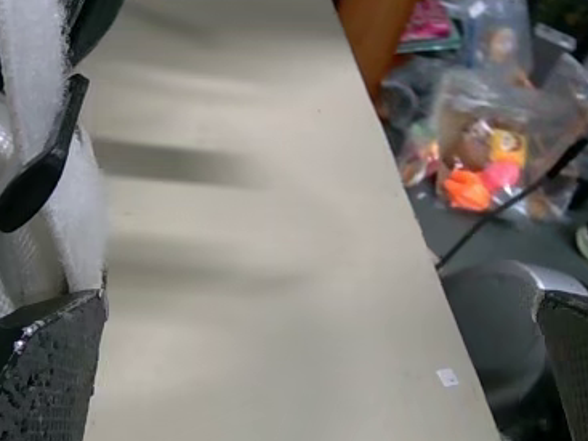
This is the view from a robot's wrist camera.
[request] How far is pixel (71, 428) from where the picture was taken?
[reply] Depth: 80mm.
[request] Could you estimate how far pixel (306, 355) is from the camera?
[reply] Somewhere near 151mm.
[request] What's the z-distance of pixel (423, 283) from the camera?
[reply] Looks like 178mm.
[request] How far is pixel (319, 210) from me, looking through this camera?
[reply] It's about 190mm away.
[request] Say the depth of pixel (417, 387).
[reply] The camera is 152mm from pixel (417, 387).
